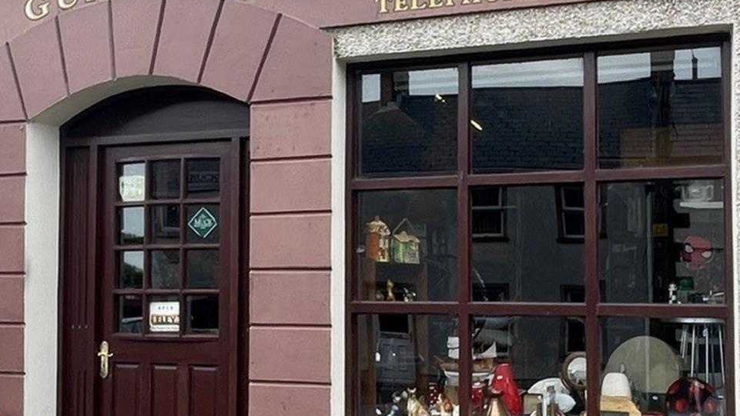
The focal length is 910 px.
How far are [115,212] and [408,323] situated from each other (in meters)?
2.05

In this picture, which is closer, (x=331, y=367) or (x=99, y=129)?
(x=331, y=367)

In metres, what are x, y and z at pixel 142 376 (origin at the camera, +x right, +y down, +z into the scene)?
(-1.43, 1.06, 5.61)

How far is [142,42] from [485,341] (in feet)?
8.68

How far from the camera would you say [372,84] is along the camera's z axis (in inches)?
207

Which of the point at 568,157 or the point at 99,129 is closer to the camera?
the point at 568,157

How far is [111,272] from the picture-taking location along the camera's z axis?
5741 mm

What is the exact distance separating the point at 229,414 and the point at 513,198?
83.3 inches

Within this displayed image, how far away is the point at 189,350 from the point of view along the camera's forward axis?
18.2 feet

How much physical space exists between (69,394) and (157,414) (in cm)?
64

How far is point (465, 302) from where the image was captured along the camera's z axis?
4968 millimetres

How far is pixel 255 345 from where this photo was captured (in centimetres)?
505

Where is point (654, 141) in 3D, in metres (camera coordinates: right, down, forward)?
(1.45, -0.34, 4.79)

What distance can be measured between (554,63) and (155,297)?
9.06ft

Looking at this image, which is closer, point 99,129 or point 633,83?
point 633,83

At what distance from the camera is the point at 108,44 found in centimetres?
545

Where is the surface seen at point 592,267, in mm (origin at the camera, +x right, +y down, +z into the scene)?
(1146, 316, 4784)

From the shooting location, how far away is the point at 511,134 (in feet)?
16.3

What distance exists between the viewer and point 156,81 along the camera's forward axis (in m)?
5.51

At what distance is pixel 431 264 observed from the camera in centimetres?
508

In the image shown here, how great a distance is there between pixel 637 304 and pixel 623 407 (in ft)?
1.80
